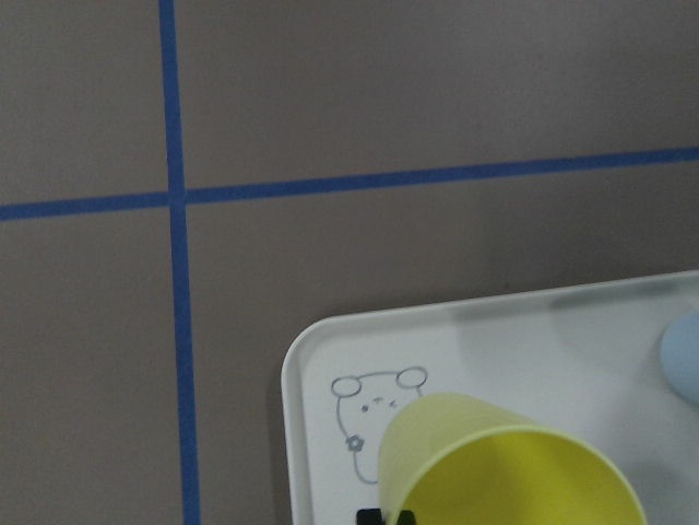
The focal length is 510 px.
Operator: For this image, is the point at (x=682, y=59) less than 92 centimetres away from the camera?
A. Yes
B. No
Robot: A
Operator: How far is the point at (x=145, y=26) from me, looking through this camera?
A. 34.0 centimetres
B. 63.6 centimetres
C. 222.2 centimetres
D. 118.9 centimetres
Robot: A
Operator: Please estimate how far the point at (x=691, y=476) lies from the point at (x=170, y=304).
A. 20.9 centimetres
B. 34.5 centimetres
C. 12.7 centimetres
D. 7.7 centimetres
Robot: B
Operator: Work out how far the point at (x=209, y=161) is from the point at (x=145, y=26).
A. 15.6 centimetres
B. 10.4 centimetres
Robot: B
